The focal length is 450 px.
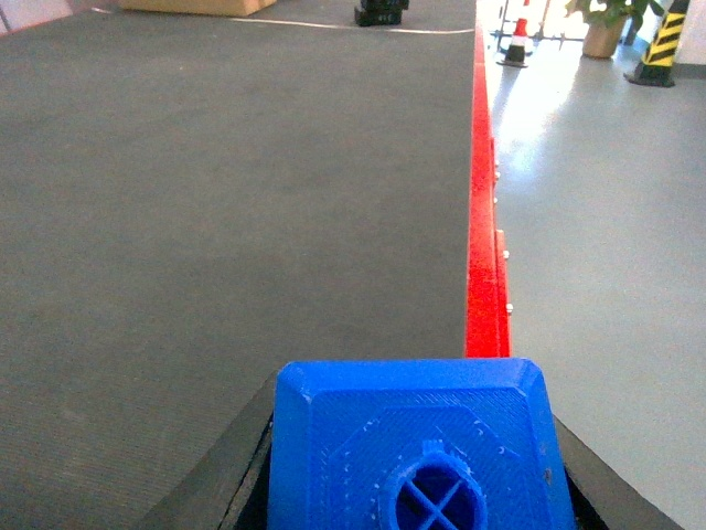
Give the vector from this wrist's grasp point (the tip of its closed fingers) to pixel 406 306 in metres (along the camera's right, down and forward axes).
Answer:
(0.033, 0.005, 0.320)

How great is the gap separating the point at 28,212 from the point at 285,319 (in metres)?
0.376

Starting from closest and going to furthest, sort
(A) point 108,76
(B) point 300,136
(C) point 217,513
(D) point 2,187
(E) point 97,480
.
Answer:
(C) point 217,513 < (E) point 97,480 < (D) point 2,187 < (B) point 300,136 < (A) point 108,76

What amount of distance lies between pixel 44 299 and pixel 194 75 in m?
0.706

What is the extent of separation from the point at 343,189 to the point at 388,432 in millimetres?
548

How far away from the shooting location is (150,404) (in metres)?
0.332

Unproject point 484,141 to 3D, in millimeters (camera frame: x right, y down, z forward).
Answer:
(199, -222, 724)

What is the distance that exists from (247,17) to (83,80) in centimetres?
68.9

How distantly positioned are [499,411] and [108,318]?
416 mm

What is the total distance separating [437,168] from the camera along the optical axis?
646 millimetres

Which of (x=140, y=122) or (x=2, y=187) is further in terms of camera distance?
(x=140, y=122)

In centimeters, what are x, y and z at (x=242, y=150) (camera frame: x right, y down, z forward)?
(-18.4, -19.5, 67.9)

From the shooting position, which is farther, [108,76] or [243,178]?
[108,76]

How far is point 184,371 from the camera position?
35.6cm

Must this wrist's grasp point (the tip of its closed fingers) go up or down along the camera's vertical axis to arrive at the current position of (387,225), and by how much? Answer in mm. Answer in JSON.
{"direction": "up", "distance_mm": 84}

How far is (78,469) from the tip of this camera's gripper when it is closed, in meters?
0.298

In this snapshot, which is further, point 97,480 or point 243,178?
point 243,178

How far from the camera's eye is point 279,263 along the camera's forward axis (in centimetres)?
46.6

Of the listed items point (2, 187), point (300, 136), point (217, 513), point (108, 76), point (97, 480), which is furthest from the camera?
point (108, 76)

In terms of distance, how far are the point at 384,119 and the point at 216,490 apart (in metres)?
0.790

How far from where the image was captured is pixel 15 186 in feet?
1.908

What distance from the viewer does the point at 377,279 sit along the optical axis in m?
0.450

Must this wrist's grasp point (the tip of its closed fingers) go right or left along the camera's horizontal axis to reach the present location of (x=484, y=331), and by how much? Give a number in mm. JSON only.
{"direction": "right", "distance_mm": 100}

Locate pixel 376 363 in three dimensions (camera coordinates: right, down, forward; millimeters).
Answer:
(2, 14, 74)

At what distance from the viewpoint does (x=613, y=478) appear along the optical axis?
0.069 meters

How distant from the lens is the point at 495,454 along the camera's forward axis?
64 mm

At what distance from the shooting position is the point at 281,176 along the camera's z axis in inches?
24.30
